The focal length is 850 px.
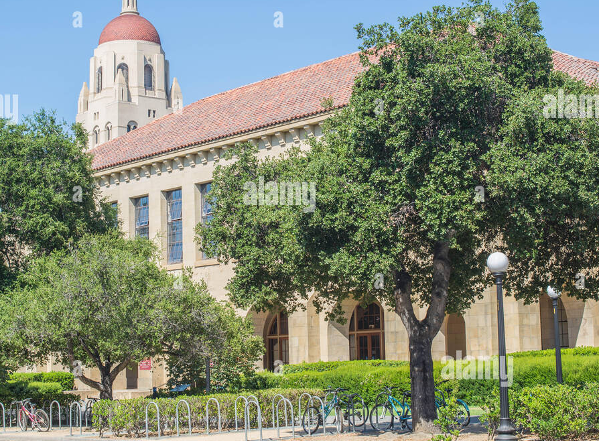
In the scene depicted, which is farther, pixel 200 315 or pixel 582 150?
pixel 200 315

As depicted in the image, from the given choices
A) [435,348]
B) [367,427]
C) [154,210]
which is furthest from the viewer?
[154,210]

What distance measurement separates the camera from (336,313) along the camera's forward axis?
74.7 ft

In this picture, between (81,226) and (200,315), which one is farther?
(81,226)

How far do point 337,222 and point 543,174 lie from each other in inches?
165

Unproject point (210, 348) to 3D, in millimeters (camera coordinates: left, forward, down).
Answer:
(2615, 24657, 3750)

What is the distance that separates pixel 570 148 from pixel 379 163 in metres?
3.82

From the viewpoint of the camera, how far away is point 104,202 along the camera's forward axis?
34729 millimetres

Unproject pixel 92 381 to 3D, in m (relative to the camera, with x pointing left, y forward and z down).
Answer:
(6.24, 25.30, 4.85)

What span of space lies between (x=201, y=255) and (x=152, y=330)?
734 inches

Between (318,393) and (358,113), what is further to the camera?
(318,393)

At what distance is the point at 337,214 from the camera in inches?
695

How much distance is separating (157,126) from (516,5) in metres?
32.9

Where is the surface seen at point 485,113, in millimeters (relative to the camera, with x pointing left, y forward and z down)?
(-3859, 17689, -2219)

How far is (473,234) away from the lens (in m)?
18.8

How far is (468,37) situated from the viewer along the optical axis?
60.2ft

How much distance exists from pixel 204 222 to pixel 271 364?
25.0 feet

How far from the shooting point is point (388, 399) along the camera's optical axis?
21.6m

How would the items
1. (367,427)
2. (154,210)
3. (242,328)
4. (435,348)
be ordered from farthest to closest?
(154,210) → (435,348) → (242,328) → (367,427)

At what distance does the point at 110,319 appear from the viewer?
23350 millimetres

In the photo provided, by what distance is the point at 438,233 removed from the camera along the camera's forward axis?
1683cm

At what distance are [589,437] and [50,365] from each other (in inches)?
1556

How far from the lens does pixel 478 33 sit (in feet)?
60.8
